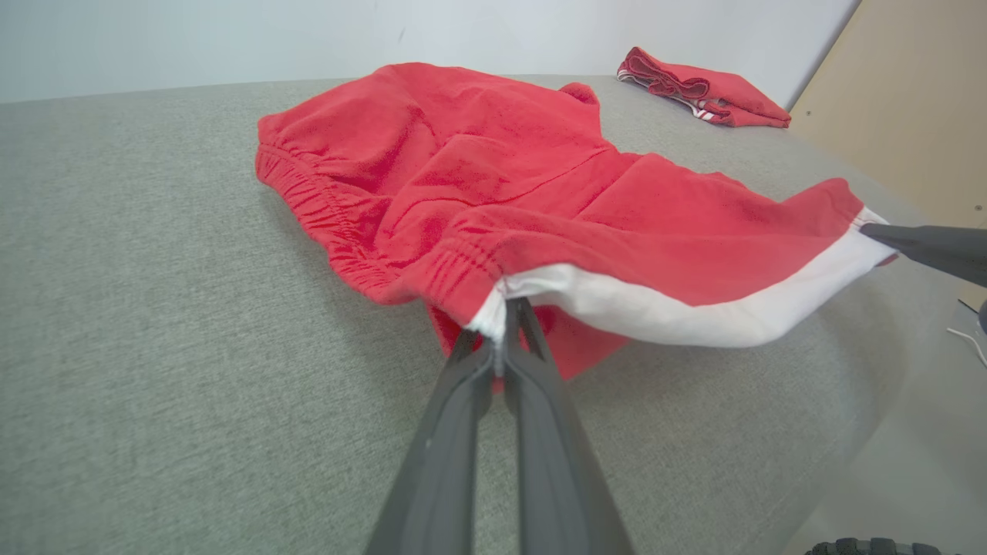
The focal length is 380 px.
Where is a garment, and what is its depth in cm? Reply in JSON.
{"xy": [493, 177], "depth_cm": 23.8}
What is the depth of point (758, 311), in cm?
17.3
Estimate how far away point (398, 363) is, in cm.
16.0
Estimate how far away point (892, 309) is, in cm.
27.8
